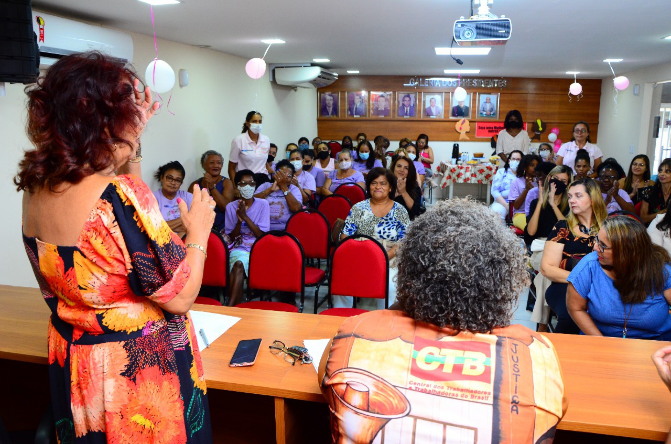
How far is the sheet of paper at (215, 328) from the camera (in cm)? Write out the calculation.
Endpoints: (191, 318), (240, 318)
True span ≈ 21.4 cm
Apparent span = 240 - 191 = 49 px
Focal length ≈ 480 px
Depth = focal length × true span / apparent span = 480 × 21.4 / 49 = 209.6 cm
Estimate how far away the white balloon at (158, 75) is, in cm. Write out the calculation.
Endpoints: (160, 59), (160, 93)
True span ≈ 28.7 cm
Apparent span = 93 - 59 = 34 px
Depth = focal length × true span / apparent span = 480 × 28.7 / 34 = 405.2 cm
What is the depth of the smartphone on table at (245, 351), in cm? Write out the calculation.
Endpoints: (229, 366), (261, 339)
True span ≈ 15.4 cm
Apparent span = √((261 - 229)² + (366 - 339)²) = 42 px
Depth = focal length × true span / apparent span = 480 × 15.4 / 42 = 176.0 cm
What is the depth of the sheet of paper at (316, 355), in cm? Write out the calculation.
Endpoints: (316, 339), (316, 371)
True span ≈ 12.2 cm
Apparent span = 371 - 339 = 32 px
Depth = focal length × true span / apparent span = 480 × 12.2 / 32 = 183.0 cm
